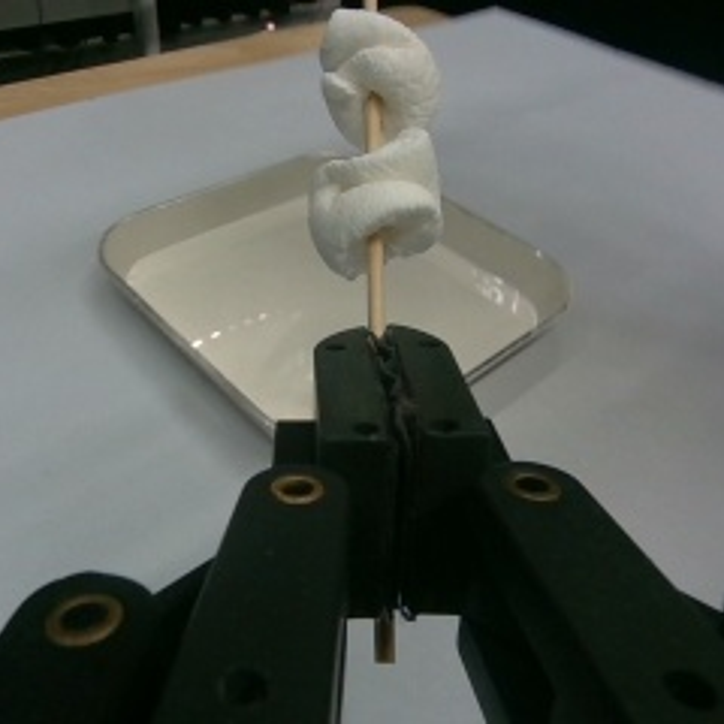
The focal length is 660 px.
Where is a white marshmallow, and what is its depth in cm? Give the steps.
Position in the image: (378, 61)
Edges: (325, 88), (431, 52)
Size in pixels = sqrt((431 - 325)^2 + (88 - 52)^2) = 112 px
Physical size: about 2.8 cm
Depth = focal length * physical size / size in pixels = 660 * 2.8 / 112 = 16.5 cm
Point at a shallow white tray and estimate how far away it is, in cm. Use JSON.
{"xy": [209, 257], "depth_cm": 28.7}
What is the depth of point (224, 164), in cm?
35.6
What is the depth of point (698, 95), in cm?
47.8
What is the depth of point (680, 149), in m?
0.408
